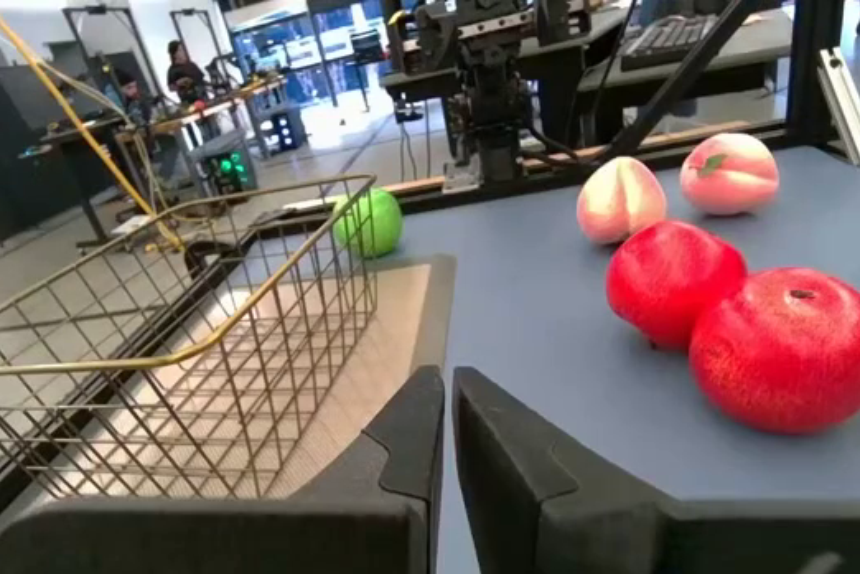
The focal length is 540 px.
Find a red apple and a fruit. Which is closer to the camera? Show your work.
Red apple: at (789, 338), depth ≈ 23.7 cm
Fruit: at (676, 269), depth ≈ 31.8 cm
Compare the depths: 23.7 < 31.8
Answer: red apple
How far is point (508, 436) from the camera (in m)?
0.074
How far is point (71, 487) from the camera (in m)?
0.364
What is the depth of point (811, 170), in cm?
56.4
